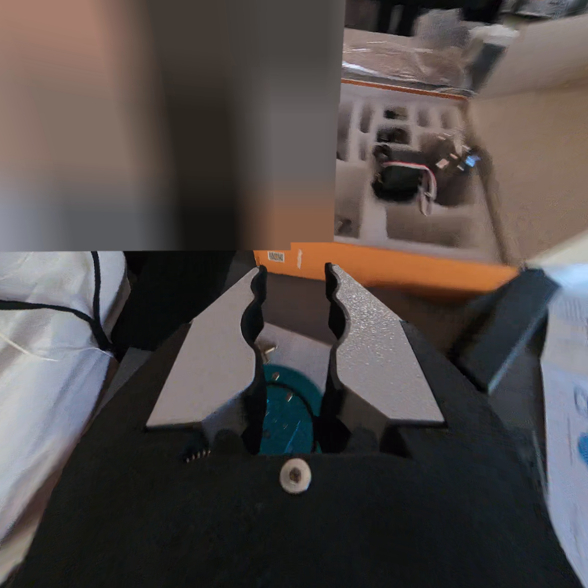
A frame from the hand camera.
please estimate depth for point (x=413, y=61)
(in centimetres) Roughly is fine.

64

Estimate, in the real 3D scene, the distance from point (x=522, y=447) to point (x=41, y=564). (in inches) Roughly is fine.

13

